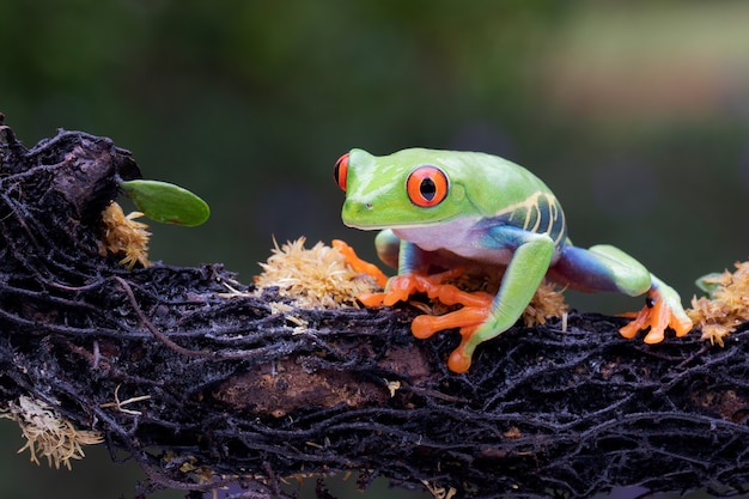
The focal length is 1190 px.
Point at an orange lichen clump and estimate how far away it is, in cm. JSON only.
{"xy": [314, 275], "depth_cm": 19.5}
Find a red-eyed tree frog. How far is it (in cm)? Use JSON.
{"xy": [483, 239], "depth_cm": 19.3}
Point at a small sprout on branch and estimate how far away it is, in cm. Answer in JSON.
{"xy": [166, 202], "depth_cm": 19.2}
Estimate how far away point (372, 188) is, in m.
0.182
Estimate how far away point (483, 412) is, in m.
0.183
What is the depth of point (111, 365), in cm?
17.7
